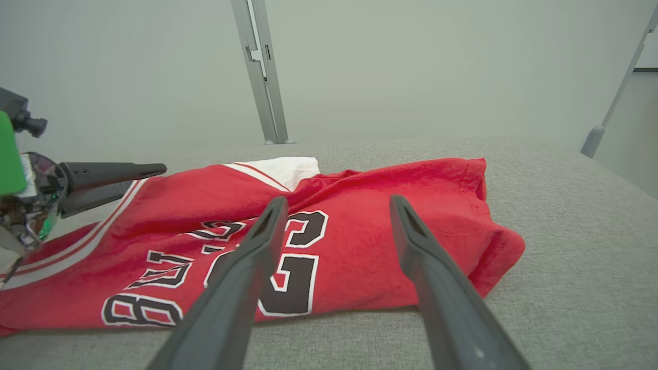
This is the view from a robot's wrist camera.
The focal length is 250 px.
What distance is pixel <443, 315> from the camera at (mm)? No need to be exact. 61 millimetres
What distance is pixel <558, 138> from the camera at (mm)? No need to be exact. 739 millimetres
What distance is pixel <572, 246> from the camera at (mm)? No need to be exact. 219 millimetres
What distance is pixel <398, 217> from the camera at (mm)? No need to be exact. 94 millimetres
